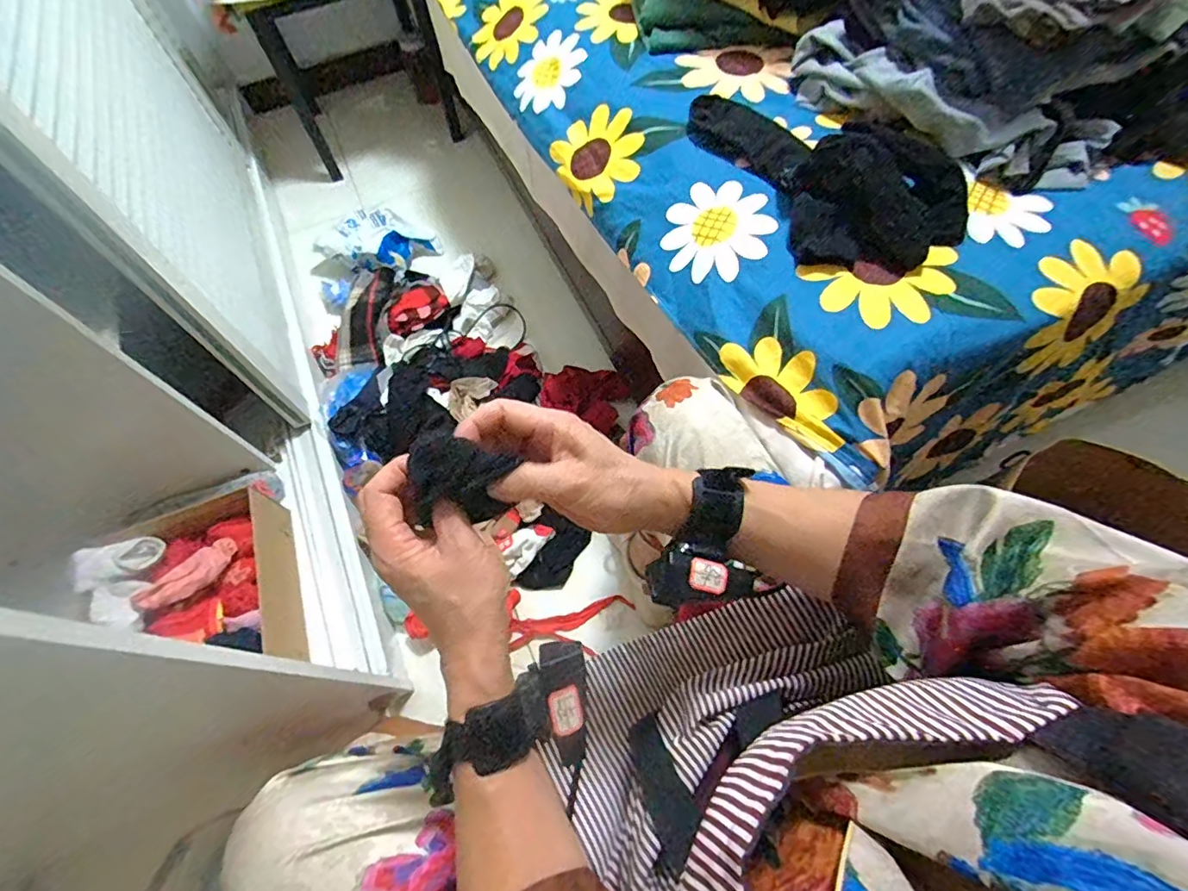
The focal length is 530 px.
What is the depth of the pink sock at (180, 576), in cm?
80.6
